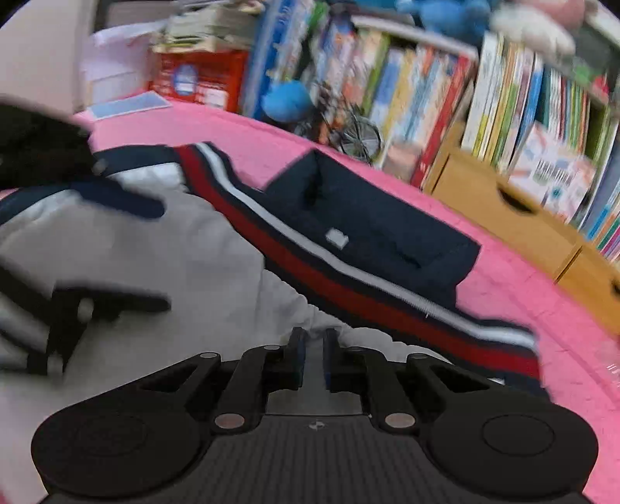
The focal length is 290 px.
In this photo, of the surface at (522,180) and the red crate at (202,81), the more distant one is the red crate at (202,81).
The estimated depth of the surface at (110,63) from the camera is 430 mm.
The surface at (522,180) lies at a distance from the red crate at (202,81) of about 588 mm.
